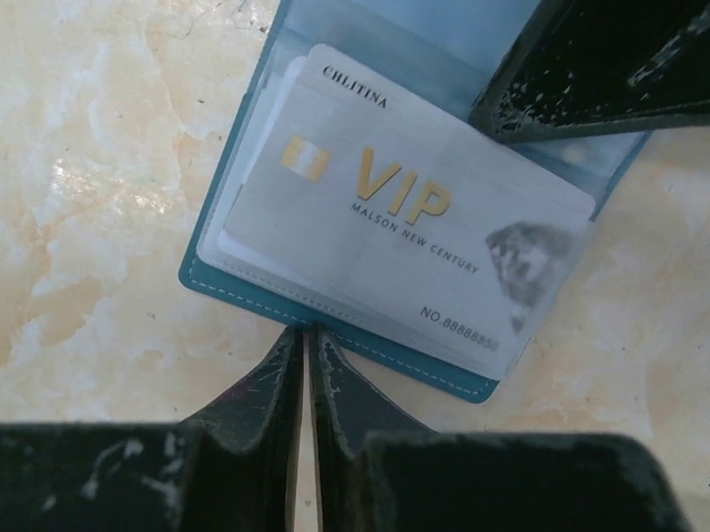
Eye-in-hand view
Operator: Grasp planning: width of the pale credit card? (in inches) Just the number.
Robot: 2.1
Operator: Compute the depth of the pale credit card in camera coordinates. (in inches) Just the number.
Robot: 4.9
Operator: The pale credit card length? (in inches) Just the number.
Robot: 3.5
